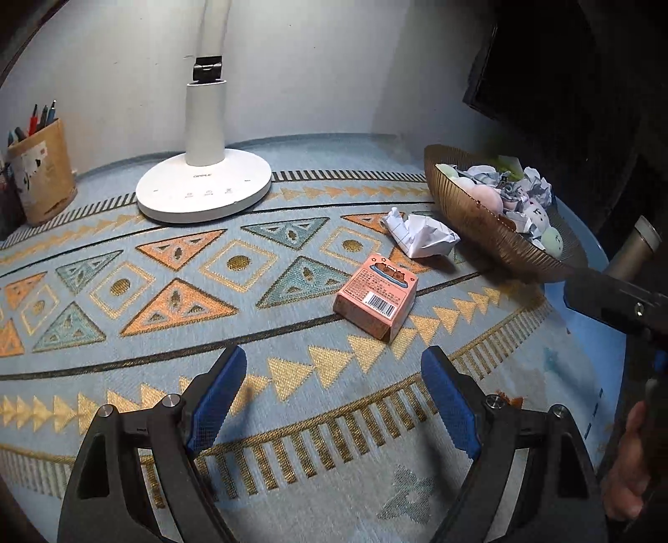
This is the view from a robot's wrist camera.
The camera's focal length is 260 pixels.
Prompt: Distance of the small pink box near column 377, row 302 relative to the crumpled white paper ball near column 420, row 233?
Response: 9.2 cm

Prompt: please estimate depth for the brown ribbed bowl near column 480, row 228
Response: 20.3 cm

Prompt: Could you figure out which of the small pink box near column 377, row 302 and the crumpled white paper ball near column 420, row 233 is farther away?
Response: the crumpled white paper ball

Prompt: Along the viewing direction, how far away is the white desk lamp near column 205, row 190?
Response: 21.7 cm

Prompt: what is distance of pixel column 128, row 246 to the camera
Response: 17.2 cm

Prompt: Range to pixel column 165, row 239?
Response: 18.7 cm

